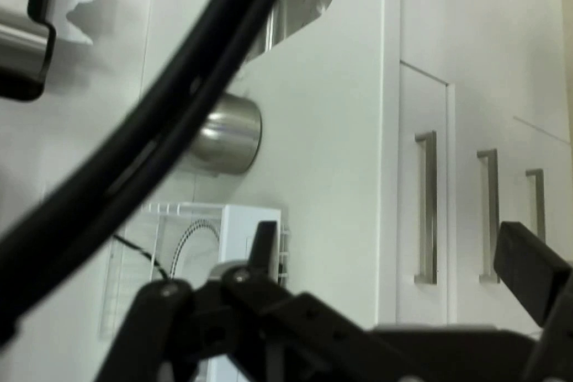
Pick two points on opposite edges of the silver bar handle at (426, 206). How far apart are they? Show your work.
Real span ≈ 23.4 cm
Opposite edges: (426, 133), (426, 284)
Apparent span = 284 - 133 = 151 px
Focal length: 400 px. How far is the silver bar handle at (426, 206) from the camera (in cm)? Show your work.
Distance from the camera = focal length · real span / apparent span = 400 · 23.4 / 151 = 62.0 cm
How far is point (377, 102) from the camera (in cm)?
57.4
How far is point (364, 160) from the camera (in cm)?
58.1
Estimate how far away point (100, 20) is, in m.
0.983
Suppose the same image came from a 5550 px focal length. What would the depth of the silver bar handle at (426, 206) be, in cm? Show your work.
Distance from the camera = focal length · real span / apparent span = 5550 · 23.4 / 151 = 860.1 cm
